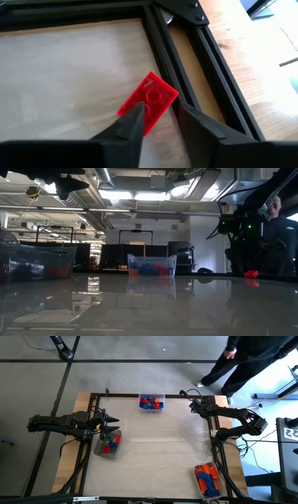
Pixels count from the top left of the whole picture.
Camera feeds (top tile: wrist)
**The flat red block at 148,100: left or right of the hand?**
Left

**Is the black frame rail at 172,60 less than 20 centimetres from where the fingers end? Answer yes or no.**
Yes

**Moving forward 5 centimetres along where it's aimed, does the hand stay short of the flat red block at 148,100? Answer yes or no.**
No

